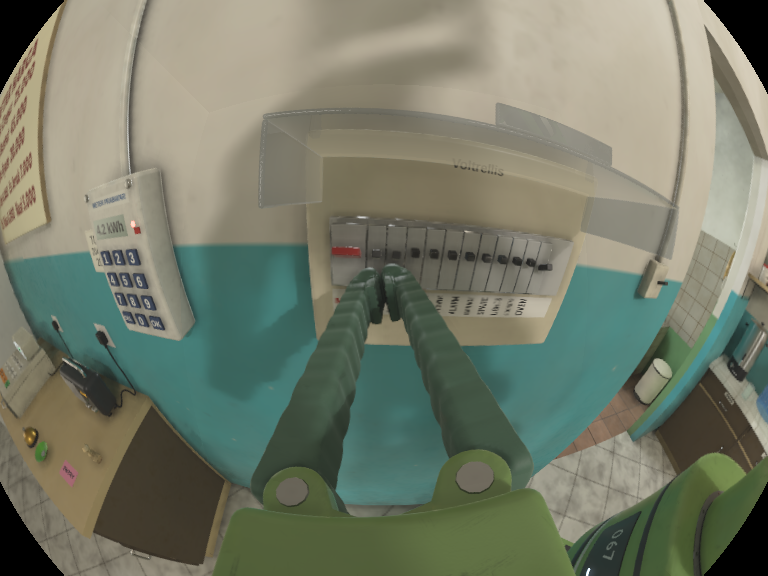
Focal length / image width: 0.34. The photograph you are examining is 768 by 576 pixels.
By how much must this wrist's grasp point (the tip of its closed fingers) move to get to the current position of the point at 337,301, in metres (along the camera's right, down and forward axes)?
(-0.050, 0.013, 0.047)

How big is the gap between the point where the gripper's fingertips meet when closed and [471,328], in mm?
137

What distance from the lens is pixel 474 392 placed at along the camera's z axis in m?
0.079

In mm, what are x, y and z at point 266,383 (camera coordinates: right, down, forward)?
(-239, 194, 465)

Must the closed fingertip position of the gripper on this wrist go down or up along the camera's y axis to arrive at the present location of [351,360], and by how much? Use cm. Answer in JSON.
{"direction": "down", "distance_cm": 3.6}

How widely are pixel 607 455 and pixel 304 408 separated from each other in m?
2.137

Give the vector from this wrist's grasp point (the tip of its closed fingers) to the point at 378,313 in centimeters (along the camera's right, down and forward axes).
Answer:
(-0.3, 1.9, -3.1)

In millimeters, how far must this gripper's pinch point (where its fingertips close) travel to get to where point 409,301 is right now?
73

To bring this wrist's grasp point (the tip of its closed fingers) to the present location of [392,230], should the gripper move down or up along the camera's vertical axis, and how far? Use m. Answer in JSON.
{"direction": "up", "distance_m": 0.053}

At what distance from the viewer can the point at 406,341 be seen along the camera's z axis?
0.310 metres

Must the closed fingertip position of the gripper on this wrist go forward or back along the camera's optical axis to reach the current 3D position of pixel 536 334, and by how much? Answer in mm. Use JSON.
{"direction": "forward", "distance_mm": 79}

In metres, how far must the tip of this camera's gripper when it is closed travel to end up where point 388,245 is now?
0.041

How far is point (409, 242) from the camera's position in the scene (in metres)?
0.236

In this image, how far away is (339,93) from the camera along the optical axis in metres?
0.233

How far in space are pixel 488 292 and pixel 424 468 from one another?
71.6 cm

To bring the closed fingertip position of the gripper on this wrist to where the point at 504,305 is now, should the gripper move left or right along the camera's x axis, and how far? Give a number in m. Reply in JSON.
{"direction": "right", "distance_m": 0.145}

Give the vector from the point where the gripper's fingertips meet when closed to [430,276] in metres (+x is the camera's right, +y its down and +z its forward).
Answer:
(0.047, -0.013, 0.020)

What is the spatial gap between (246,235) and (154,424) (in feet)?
2.695

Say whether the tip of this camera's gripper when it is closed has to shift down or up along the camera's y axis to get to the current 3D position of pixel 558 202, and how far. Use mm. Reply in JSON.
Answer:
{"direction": "up", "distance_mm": 93}

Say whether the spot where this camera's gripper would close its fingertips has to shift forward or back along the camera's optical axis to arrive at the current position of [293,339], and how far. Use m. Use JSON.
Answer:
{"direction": "forward", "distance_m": 0.171}
